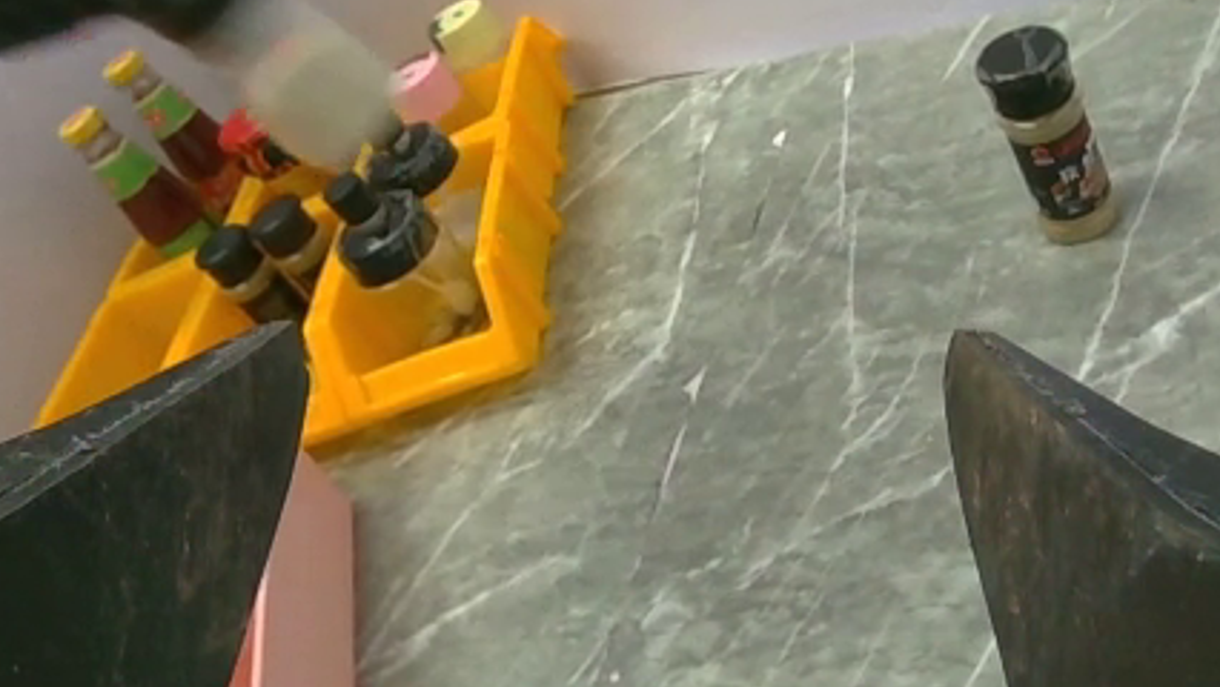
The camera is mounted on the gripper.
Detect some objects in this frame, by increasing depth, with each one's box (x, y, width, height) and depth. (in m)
1. sauce bottle: [977, 26, 143, 217]; 0.495 m
2. sauce bottle: [324, 172, 160, 180]; 0.640 m
3. sauce bottle: [367, 123, 114, 129]; 0.691 m
4. sauce bottle: [249, 195, 83, 100]; 0.734 m
5. sauce bottle: [195, 226, 111, 97]; 0.739 m
6. yellow plastic bin: [40, 17, 533, 438]; 0.843 m
7. sauce bottle: [60, 106, 155, 152]; 0.846 m
8. sauce bottle: [103, 49, 140, 163]; 0.889 m

